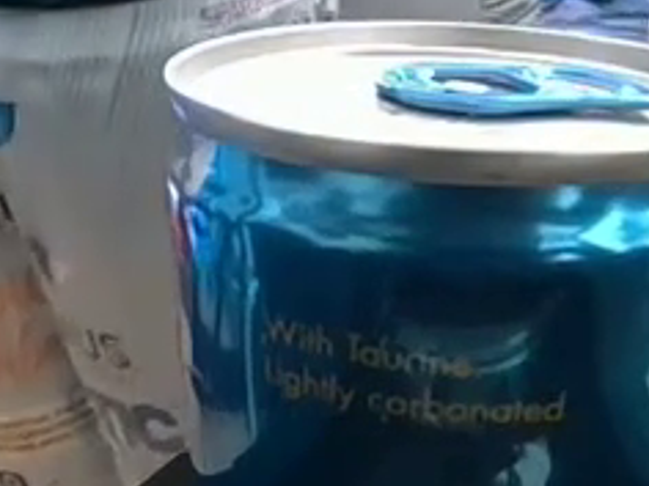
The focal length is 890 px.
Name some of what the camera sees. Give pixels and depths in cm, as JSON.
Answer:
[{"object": "blue Red Bull can", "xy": [471, 391], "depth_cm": 6.4}]

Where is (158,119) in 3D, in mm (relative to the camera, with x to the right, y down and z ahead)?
(-21, -16, 118)

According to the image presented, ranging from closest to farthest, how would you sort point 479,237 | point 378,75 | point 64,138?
point 479,237, point 378,75, point 64,138

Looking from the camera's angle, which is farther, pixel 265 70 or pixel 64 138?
pixel 64 138

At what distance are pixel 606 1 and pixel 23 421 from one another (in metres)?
3.110

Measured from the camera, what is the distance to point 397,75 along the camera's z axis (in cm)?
8.2

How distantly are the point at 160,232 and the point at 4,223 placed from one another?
7.2 cm

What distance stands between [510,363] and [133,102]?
0.231 feet

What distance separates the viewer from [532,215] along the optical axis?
0.061 meters

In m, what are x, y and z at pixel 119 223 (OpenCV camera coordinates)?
(-0.028, -0.002, 0.127)

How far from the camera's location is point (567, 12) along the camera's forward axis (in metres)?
3.022

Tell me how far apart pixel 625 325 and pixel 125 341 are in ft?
0.312

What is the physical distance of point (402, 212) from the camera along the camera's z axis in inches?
2.44

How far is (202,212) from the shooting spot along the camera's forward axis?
0.071 metres

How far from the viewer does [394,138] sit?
63mm

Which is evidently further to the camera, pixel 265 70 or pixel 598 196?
pixel 265 70

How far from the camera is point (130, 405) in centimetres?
15.0

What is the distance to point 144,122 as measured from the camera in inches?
4.65
